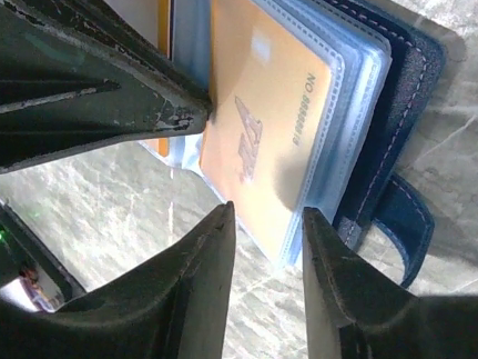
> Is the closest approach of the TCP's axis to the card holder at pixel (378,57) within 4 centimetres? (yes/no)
No
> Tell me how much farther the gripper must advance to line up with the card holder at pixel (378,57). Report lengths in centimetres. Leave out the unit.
0.8
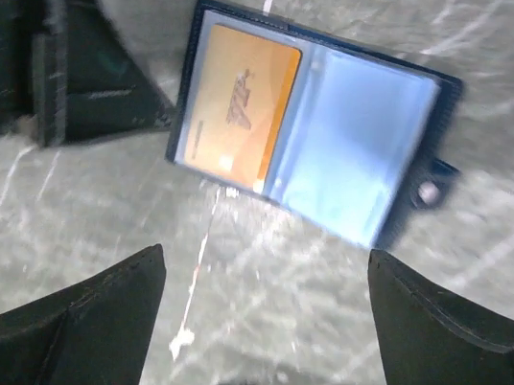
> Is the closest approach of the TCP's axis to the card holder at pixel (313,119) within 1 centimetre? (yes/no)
No
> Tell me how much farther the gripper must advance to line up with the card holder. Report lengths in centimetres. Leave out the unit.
10.7
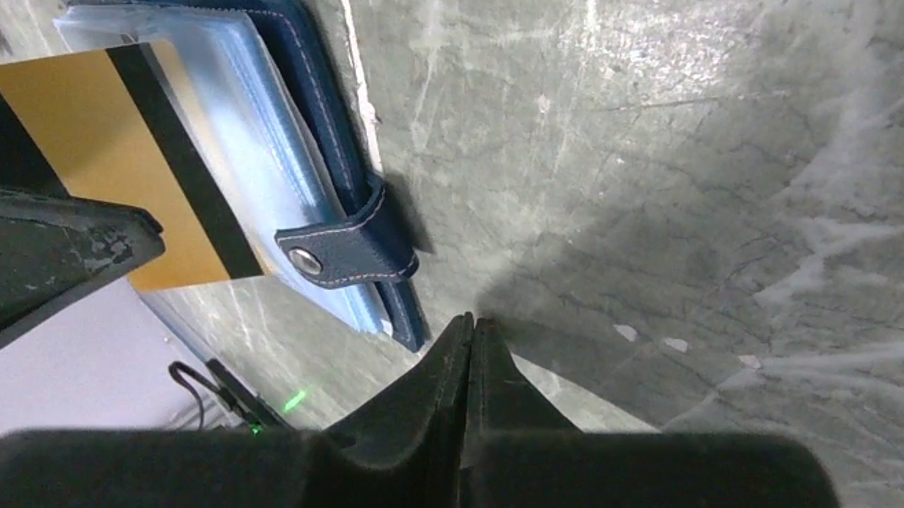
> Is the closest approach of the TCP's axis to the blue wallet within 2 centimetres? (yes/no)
No
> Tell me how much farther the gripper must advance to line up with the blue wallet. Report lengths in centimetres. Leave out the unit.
1.2
